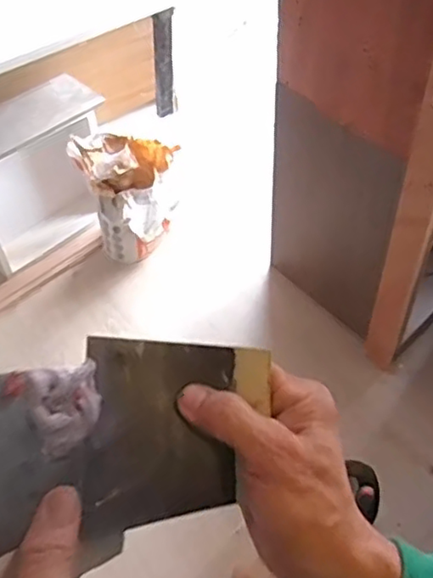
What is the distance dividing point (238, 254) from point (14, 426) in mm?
1694

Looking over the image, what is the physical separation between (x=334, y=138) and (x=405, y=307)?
49.2cm

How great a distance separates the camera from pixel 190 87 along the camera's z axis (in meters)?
2.236

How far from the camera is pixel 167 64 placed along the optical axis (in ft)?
5.835

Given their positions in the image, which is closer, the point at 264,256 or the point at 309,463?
the point at 309,463

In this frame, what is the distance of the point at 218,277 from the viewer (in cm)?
198.7

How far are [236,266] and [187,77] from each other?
767 millimetres

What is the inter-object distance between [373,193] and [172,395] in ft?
3.954

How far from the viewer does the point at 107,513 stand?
0.340 meters

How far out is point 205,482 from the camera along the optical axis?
1.146ft

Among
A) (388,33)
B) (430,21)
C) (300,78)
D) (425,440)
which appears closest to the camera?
(430,21)

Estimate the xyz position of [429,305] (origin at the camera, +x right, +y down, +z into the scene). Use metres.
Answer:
(0.616, 0.045, 1.733)

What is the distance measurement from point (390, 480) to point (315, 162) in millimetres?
805

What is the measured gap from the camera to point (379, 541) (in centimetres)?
33.4

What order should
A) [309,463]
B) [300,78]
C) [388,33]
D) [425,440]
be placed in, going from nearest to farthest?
[309,463]
[388,33]
[300,78]
[425,440]

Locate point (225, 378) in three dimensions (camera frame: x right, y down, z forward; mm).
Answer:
(6, 48, 353)

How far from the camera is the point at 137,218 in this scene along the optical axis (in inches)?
73.43

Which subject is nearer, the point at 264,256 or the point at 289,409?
the point at 289,409

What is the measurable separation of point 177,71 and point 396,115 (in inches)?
47.96

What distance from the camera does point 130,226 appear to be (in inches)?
74.08

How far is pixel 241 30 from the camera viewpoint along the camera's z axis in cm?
207.8

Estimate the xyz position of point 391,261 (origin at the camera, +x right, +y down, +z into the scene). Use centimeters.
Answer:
(44.4, -6.9, 150.7)

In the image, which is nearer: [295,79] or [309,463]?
[309,463]
